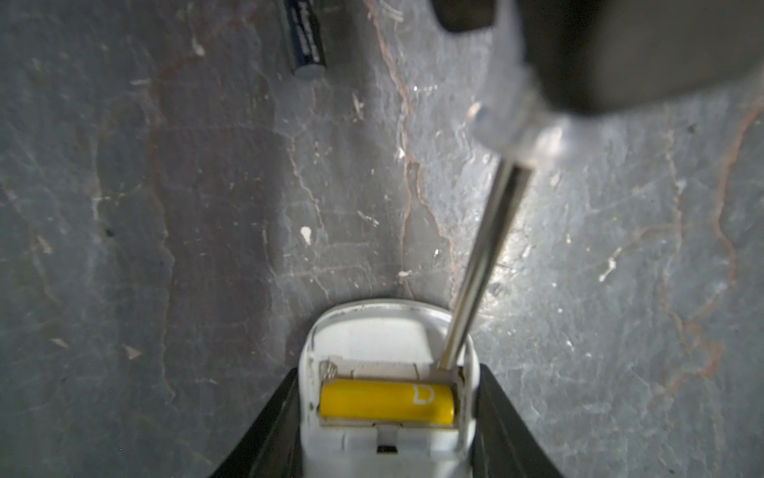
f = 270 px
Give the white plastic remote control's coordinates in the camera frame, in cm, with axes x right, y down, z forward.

-0.4, 2.9, 7.9

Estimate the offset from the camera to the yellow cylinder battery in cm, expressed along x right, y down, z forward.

0.0, 5.0, 8.2

